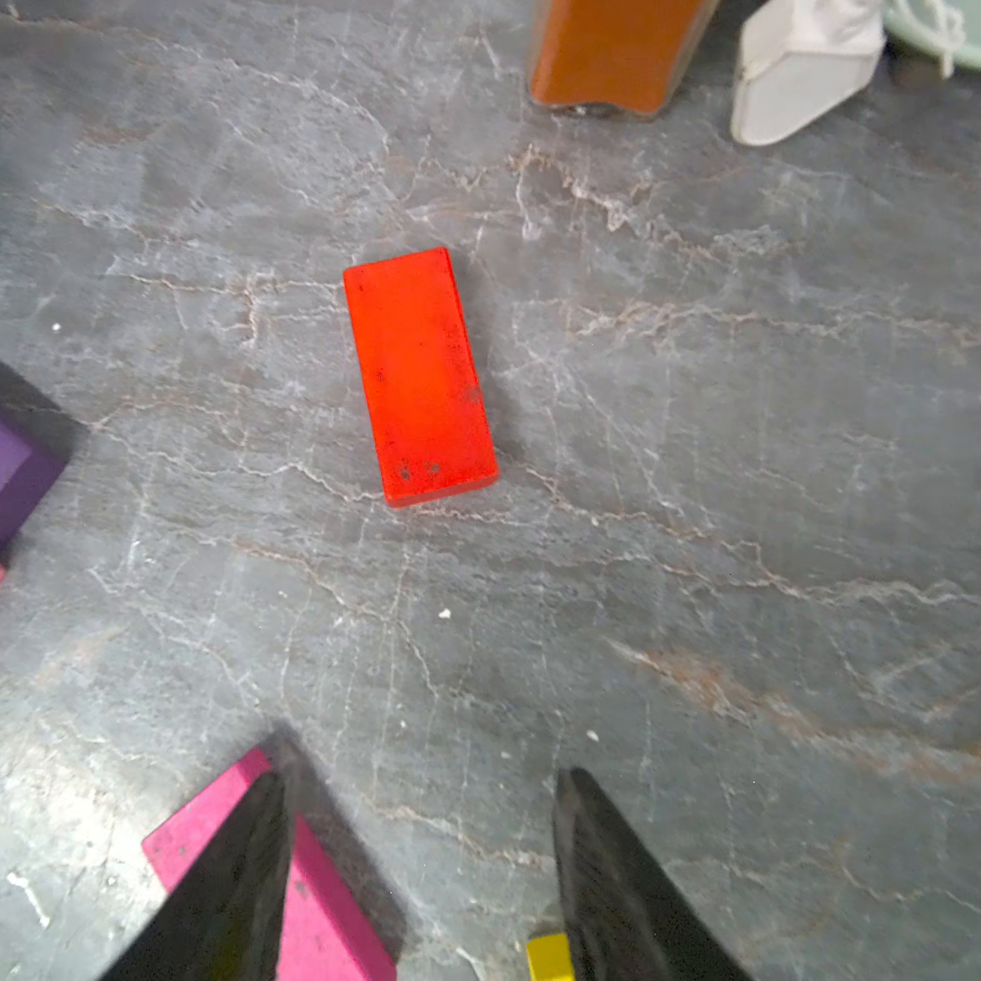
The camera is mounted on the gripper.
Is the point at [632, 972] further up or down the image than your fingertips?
down
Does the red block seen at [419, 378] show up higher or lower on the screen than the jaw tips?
higher
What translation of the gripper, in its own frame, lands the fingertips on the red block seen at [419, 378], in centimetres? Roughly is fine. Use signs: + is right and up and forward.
[0, 4, 8]
